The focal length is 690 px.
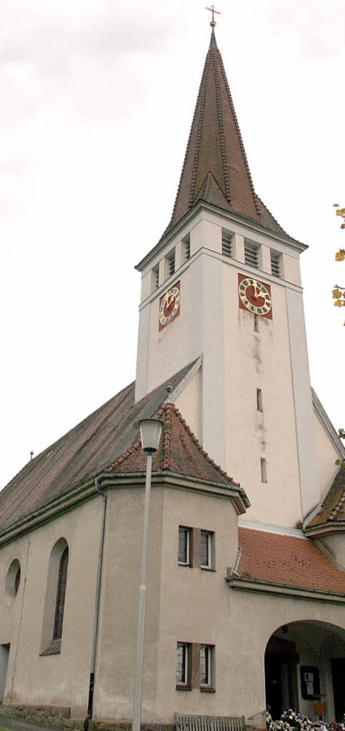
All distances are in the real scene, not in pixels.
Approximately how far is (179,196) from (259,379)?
10.2 m

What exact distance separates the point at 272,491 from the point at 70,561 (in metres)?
6.08

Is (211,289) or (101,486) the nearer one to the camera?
(101,486)

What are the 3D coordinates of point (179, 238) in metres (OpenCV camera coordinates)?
(0.24, -4.56, 24.86)

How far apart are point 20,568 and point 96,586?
719cm

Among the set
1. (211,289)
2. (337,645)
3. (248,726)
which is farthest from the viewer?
(211,289)

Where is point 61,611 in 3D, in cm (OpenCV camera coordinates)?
(-294, 650, 1828)

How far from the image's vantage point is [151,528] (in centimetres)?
1511

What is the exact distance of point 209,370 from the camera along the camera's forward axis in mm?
20281

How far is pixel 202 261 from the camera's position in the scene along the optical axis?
883 inches

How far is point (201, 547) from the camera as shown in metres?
15.8

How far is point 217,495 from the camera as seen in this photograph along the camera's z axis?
16.4m

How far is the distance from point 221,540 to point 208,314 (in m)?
7.72

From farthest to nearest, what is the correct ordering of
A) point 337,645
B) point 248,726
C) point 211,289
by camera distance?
point 211,289
point 337,645
point 248,726

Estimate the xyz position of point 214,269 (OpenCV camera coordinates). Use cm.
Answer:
(135, -313, 2248)

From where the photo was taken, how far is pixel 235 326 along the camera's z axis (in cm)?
2170

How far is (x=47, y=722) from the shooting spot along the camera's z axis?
620 inches

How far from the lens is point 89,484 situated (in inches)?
640

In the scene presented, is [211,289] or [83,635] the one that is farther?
[211,289]

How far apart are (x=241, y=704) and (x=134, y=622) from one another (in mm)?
2891

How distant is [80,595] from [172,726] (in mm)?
3719

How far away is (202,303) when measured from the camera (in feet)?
70.5
